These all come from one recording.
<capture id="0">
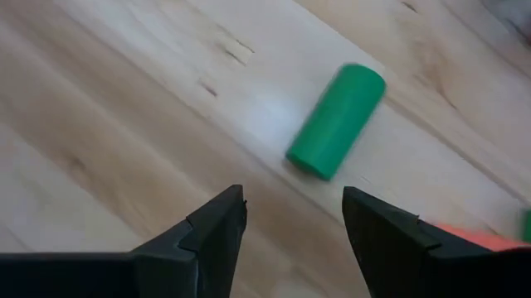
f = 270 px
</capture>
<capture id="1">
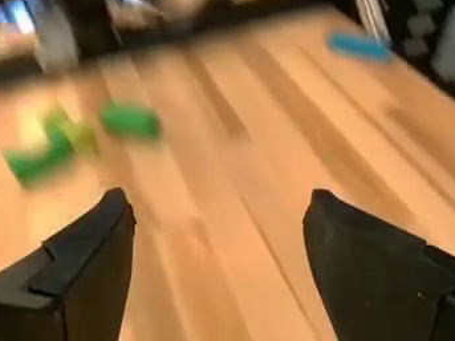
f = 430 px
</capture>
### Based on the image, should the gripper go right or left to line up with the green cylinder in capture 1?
left

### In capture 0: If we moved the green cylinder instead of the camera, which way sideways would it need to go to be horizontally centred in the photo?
left

